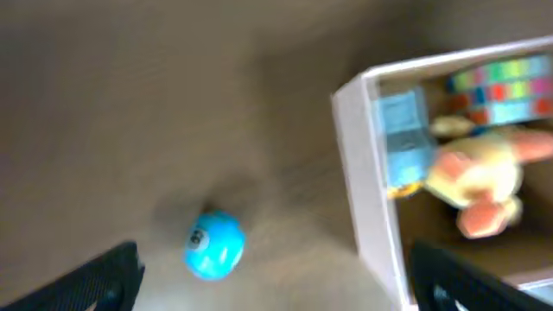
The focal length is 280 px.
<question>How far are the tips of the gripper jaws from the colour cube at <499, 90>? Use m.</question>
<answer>Approx. 0.276 m.</answer>
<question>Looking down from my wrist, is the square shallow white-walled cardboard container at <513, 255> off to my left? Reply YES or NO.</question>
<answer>NO.</answer>
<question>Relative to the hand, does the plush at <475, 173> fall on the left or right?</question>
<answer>Right.</answer>
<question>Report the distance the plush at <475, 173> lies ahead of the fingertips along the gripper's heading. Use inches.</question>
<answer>Approx. 5.2 in.</answer>
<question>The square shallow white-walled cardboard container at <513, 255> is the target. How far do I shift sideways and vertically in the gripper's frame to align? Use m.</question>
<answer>0.216 m to the right; 0.121 m down.</answer>
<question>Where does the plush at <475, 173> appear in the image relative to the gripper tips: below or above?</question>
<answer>Above.</answer>
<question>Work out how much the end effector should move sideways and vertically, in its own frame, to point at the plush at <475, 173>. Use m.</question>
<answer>0.165 m to the right; 0.043 m down.</answer>
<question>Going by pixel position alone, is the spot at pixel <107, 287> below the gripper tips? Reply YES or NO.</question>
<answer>YES.</answer>
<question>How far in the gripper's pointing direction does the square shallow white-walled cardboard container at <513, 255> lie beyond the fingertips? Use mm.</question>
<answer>Approx. 118 mm.</answer>
